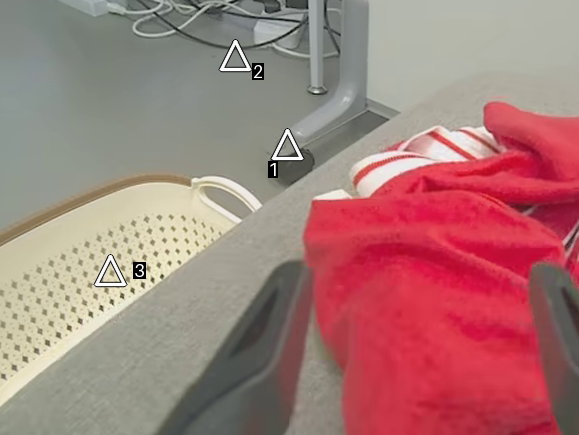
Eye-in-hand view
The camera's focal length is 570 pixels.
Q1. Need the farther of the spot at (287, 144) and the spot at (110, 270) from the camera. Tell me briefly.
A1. The farther one is the spot at (287, 144).

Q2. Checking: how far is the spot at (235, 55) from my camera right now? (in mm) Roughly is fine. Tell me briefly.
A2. 1256 millimeters or so.

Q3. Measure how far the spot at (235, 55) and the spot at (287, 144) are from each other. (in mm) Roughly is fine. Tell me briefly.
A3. That's roughly 430 millimeters.

